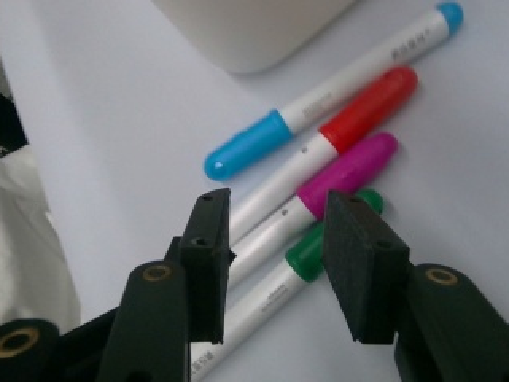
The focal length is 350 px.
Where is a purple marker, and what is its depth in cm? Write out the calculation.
Position in the image: (361, 163)
Edges: (297, 193), (318, 221)
Size in pixels = sqrt((318 - 297)^2 + (221 - 193)^2) = 35 px
Actual size ≈ 1.6 cm
Distance = focal length * actual size / size in pixels = 350 * 1.6 / 35 = 16.0 cm
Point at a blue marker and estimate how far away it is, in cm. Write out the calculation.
Position in the image: (252, 145)
Edges: (326, 79), (341, 103)
Size in pixels = sqrt((341 - 326)^2 + (103 - 79)^2) = 28 px
Actual size ≈ 1.4 cm
Distance = focal length * actual size / size in pixels = 350 * 1.4 / 28 = 17.5 cm
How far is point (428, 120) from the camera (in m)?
0.154
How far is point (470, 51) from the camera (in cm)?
15.3
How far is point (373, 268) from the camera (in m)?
0.071
